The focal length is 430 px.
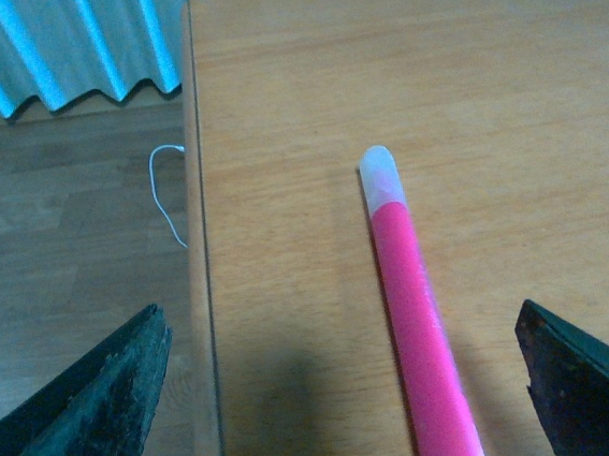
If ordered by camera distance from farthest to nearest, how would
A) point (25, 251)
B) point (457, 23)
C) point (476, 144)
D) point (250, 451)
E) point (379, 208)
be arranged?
1. point (25, 251)
2. point (457, 23)
3. point (476, 144)
4. point (379, 208)
5. point (250, 451)

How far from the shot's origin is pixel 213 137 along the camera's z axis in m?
0.23

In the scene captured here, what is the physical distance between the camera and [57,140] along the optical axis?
1130 mm

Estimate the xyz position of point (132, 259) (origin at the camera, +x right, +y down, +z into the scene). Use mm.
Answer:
(-347, 63, 854)

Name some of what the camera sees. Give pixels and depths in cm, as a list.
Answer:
- pink marker [416, 317]: 13.5 cm

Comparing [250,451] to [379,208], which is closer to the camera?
[250,451]

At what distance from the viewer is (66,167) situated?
1050mm

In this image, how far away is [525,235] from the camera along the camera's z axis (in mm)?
171

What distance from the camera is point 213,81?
278 millimetres

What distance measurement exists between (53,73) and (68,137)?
18.2 centimetres

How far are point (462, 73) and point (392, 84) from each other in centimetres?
4.5

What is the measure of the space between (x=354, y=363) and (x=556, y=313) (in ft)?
0.23

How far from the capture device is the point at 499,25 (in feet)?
1.04

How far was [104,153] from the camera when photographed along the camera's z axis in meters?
1.08

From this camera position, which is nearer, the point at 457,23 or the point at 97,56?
the point at 457,23

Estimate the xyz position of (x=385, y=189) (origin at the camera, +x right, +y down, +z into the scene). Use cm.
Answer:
(3.3, -1.6, 17.6)

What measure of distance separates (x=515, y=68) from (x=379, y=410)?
23.4 cm

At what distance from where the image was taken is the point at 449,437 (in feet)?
0.36
